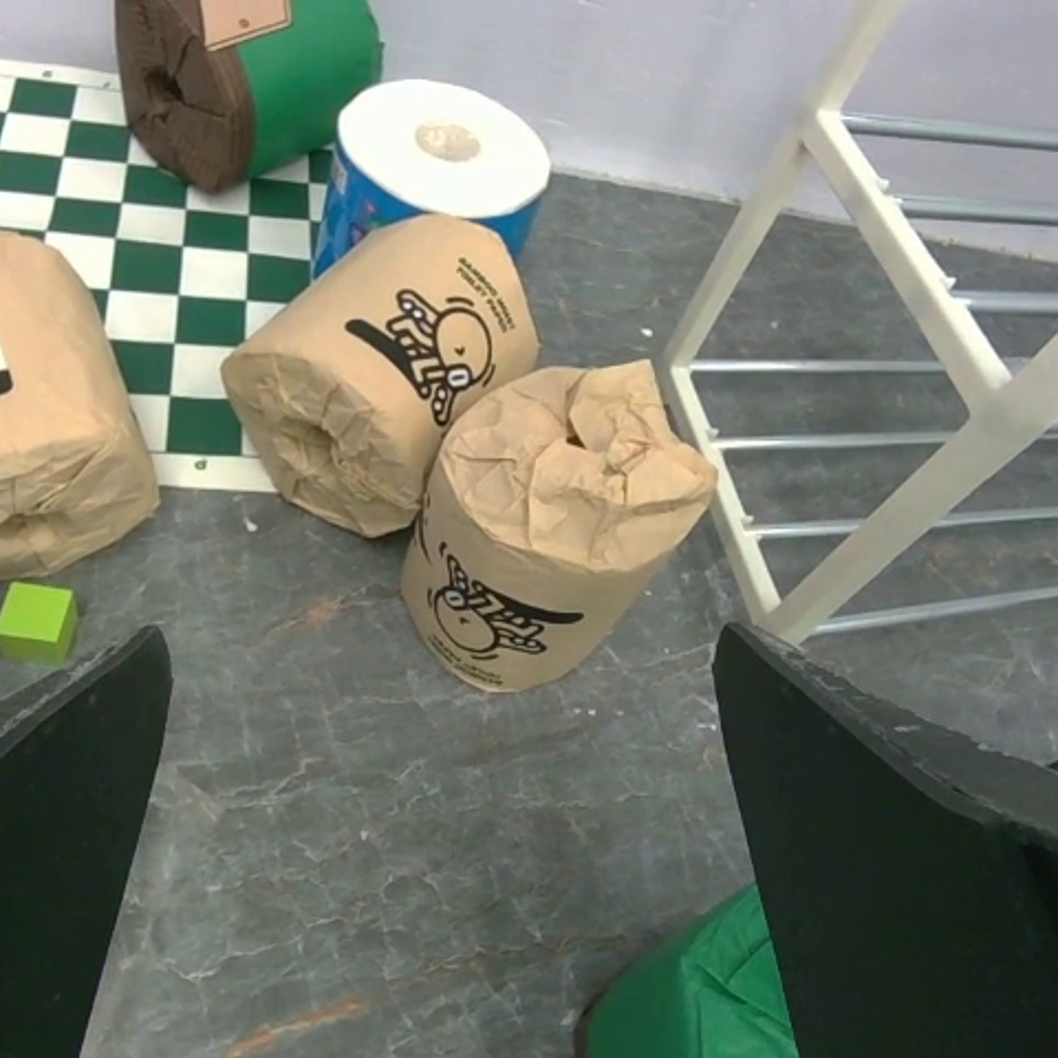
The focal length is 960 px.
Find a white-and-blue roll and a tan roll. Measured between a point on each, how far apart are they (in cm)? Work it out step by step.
White-and-blue roll: pixel (435, 148), depth ≈ 48.8 cm
Tan roll: pixel (402, 336), depth ≈ 40.4 cm
Offset across the image ≈ 11.4 cm
Depth offset = 48.8 - 40.4 = 8.4 cm
Distance = √(offset across the image² + depth offset²) = √(11.4² + 8.4²) = 14.2 cm
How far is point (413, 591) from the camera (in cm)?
43.8
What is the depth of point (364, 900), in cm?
37.9
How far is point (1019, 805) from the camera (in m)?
0.079
